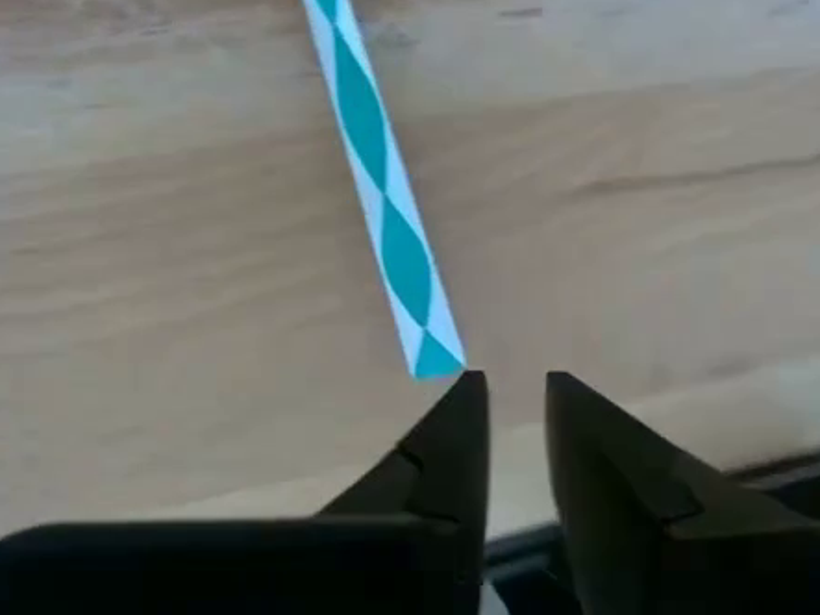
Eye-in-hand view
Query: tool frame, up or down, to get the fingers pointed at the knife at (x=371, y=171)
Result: Up
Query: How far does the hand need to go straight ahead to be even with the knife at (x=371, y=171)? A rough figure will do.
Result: Around 3cm
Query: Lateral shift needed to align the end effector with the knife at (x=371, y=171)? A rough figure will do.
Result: 3cm to the left
